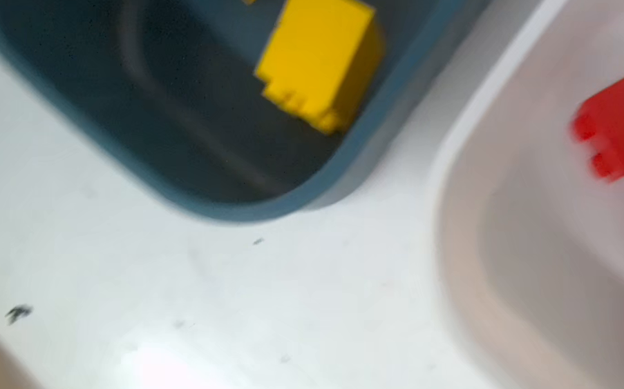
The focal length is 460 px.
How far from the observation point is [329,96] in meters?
0.192

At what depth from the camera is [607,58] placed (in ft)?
0.605

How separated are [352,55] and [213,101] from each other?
7.8cm

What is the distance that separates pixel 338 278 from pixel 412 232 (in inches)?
1.55

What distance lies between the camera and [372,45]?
7.98 inches

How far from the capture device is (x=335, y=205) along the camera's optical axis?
216 mm

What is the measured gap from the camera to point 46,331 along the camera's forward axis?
0.838 ft

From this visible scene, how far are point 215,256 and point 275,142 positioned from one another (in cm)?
5.8

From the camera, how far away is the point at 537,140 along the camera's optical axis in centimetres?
19.0

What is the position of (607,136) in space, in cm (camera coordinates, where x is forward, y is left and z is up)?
(16.6, -11.4, 2.2)

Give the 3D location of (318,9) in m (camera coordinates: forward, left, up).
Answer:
(0.196, -0.005, 0.066)

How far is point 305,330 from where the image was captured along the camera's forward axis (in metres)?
0.213

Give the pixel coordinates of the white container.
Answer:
[469,143]

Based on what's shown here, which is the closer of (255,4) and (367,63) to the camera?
(367,63)

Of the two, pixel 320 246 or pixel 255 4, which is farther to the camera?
pixel 255 4

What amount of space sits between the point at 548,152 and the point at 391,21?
8.8cm

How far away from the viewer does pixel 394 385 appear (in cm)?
19.7

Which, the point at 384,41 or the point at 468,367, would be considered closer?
the point at 468,367
